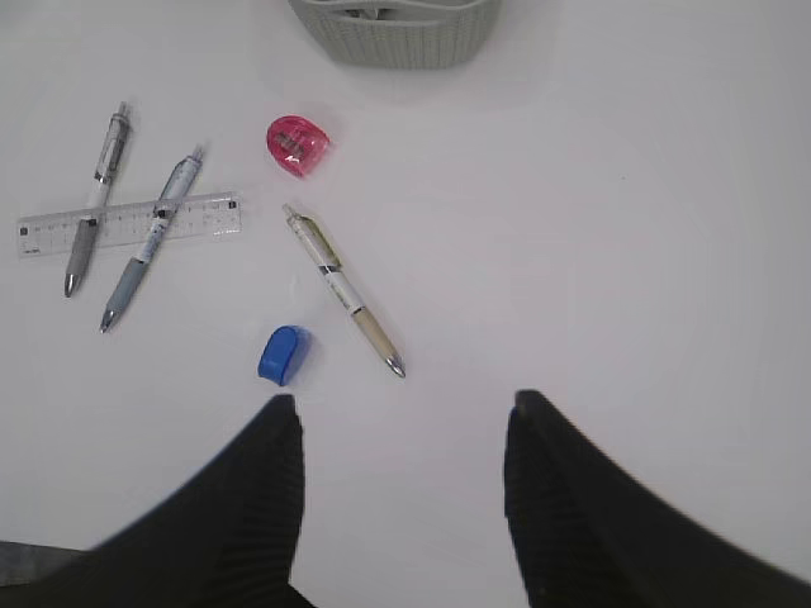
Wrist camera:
(1) If the gripper closed right now aiming at the blue sharpener, on which side of the gripper, from the camera's view, would the blue sharpener be left behind, left or right?
Solution: left
(2) Which way, left or right, should a helper shove the blue sharpener, as seen by the camera, so the gap between it and the gripper shrinks?
Solution: right
